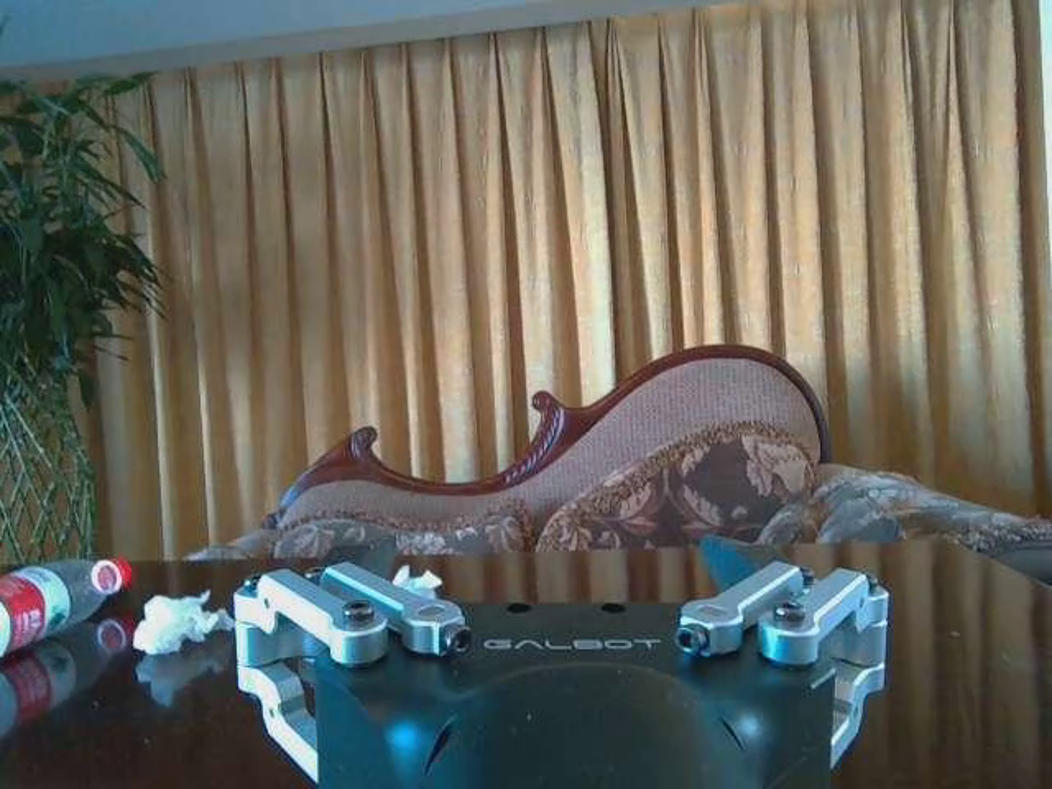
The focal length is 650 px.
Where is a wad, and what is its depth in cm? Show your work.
Position in the image: (178, 618)
Edges: (179, 596), (184, 642)
Size in the image = sqrt((184 - 179)^2 + (642 - 596)^2) = 46 px
Real size: about 3.8 cm
Depth = focal length * real size / size in the image = 650 * 3.8 / 46 = 53.7 cm
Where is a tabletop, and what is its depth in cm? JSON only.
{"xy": [954, 659], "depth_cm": 43.1}
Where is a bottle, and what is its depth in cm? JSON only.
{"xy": [50, 600], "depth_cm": 54.8}
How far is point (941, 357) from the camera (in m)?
2.353
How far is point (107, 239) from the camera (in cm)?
205.7
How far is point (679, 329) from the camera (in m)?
2.468
